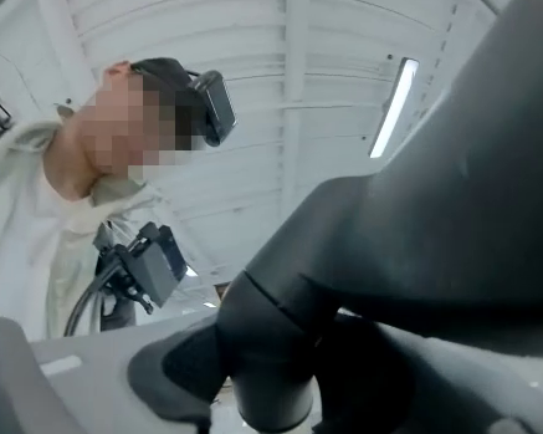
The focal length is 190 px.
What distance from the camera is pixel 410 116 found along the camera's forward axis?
196.9 cm

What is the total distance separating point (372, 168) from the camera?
8.958 ft

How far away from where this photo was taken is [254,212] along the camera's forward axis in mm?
2990

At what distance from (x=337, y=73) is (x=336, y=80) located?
6.2 cm

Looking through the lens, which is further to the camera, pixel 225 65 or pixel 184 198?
pixel 184 198

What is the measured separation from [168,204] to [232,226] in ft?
3.781

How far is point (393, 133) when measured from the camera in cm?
217.6

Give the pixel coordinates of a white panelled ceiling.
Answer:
[283,35]

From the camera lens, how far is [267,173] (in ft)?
7.816

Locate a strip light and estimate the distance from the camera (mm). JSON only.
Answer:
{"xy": [395, 105], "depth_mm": 1478}

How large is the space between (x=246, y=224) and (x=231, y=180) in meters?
1.050

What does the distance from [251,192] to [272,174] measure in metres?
0.400

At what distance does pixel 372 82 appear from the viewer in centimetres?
157.7

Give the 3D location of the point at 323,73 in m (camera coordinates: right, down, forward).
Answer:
(0.486, -1.340, 1.469)

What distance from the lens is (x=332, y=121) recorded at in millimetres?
1919

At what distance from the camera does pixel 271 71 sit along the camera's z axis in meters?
1.398

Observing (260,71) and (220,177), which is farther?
(220,177)

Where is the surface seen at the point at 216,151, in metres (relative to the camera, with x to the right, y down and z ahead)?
(-0.601, -0.724, 1.952)

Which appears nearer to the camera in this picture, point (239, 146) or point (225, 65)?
point (225, 65)
